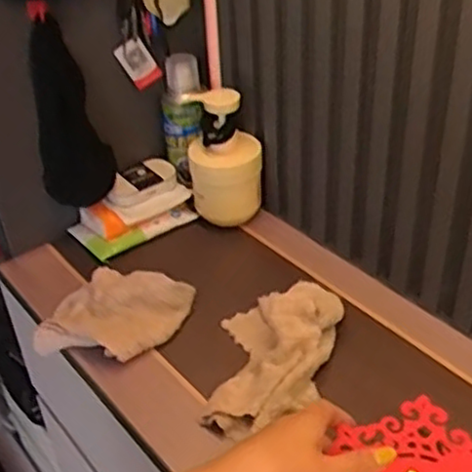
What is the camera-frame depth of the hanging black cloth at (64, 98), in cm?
72.5
